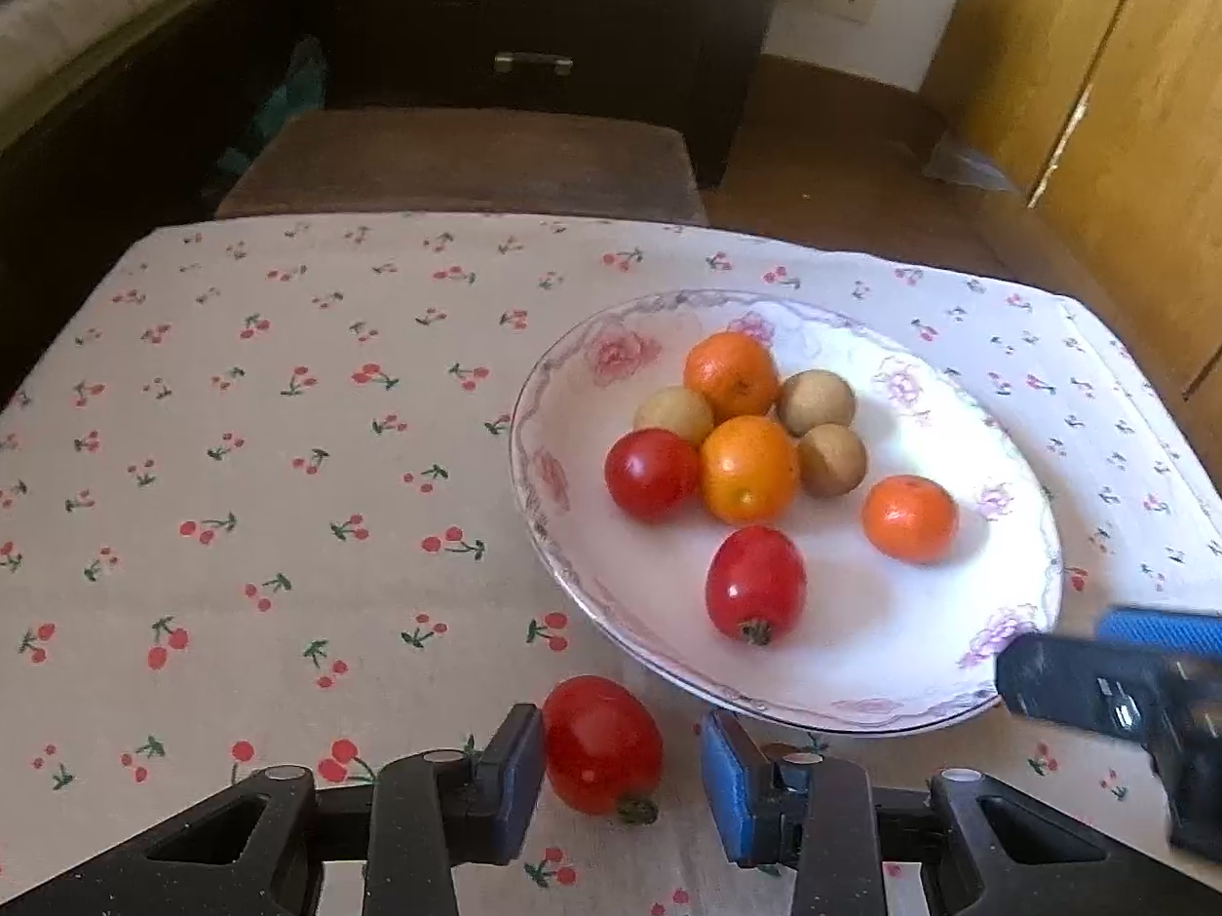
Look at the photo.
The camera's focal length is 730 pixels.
If depth keying removed only the more distant of the red tomato at (x=758, y=568) and the dark dresser, would the dark dresser disappear from the picture? -> Yes.
Pulled directly away from the camera, would the red tomato at (x=758, y=568) lead the way ahead of the dark dresser? -> No.
Moving your eyes upward from the bottom of the picture, which do you hit first: the red tomato at (x=758, y=568) or the dark dresser? -> The red tomato.
